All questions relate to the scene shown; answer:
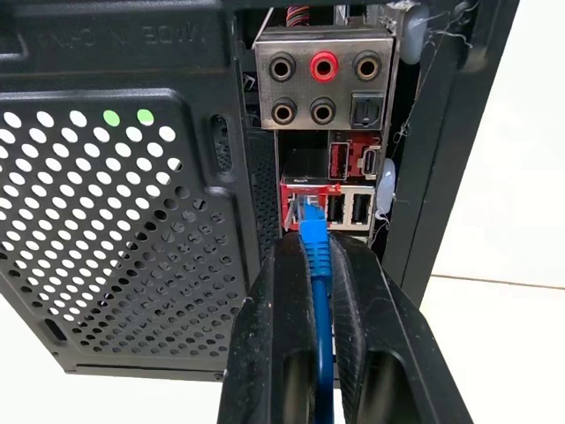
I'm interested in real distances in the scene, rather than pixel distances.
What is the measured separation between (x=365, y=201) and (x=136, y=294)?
0.353ft

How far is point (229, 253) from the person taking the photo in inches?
5.38

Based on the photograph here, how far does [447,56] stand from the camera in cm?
8.9

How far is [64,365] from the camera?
0.20 metres

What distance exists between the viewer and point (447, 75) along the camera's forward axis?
0.09m

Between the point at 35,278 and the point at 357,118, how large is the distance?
149 millimetres

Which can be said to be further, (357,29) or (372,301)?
(357,29)

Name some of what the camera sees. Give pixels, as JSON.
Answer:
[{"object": "blue ethernet cable", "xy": [314, 266]}]

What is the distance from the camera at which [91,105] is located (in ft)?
0.34

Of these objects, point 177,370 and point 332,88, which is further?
point 177,370

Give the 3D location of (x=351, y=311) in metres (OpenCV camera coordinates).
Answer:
(0.014, 0.019, 0.066)

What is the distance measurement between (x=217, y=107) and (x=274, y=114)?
0.055 ft

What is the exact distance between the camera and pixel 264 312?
65 mm

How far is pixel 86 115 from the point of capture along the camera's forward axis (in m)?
0.10

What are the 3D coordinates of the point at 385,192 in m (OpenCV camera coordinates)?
(0.037, -0.007, 0.119)

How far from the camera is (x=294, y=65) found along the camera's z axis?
9.6cm

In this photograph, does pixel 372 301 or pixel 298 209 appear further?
pixel 298 209

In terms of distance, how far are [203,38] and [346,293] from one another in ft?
0.24
